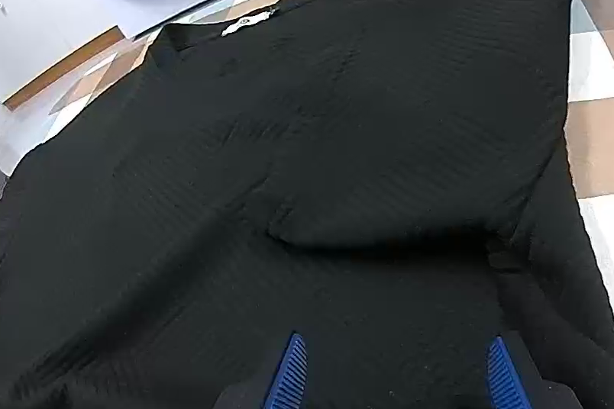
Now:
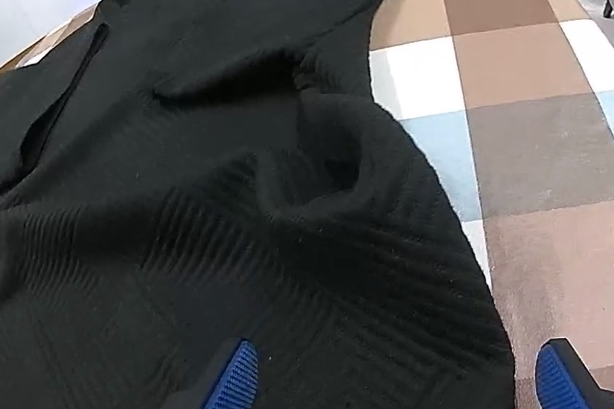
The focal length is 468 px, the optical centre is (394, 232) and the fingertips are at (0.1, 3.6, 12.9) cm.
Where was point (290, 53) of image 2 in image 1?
[491, 227]
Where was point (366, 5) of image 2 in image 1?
[559, 131]
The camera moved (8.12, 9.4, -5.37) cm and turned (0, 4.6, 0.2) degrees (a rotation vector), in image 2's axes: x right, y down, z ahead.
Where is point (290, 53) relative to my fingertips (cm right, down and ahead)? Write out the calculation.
Match in image 1: (491, 227)
Lens distortion: too large to triangulate
Depth ≈ 25.0 cm
Right of the camera ≈ -5.9 cm
Down from the camera ≈ -10.3 cm
From the fingertips = (right, down, depth) − fingertips = (-5.9, -10.3, 25.0) − (0.1, 3.6, 12.9) = (-6.0, -13.9, 12.1) cm
Is that point where the fingertips would close? no
